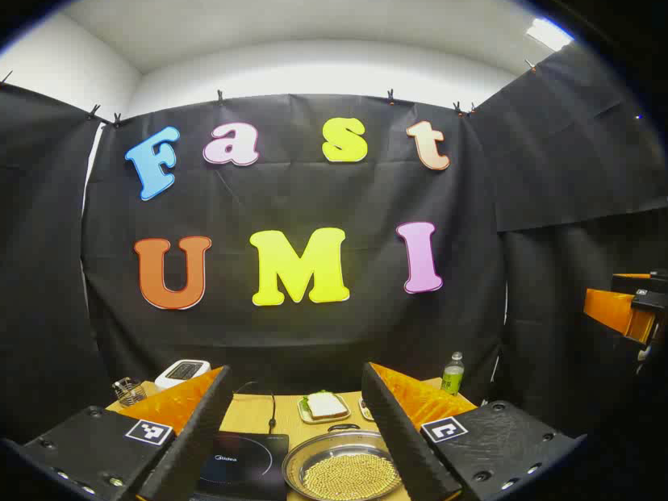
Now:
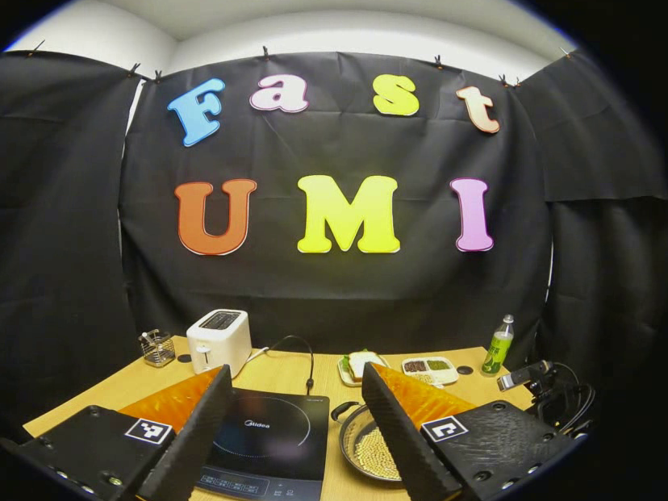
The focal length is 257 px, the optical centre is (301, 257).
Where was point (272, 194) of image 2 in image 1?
[226, 250]
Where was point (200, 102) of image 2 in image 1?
[156, 153]
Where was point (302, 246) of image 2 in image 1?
[256, 300]
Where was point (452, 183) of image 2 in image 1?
[398, 228]
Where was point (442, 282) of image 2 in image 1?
[394, 324]
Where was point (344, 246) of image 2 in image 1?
[296, 298]
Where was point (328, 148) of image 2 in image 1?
[278, 202]
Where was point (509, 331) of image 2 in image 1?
[460, 365]
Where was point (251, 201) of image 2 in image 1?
[206, 258]
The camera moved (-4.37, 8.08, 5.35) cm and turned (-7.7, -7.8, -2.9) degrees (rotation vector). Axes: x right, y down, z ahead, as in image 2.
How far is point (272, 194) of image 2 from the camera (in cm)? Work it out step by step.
In image 1: (226, 250)
Lens distortion: too large to triangulate
Depth by eye ≈ 84.8 cm
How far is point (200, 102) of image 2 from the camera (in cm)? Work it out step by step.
In image 1: (156, 153)
Lens distortion: too large to triangulate
Depth by eye ≈ 82.0 cm
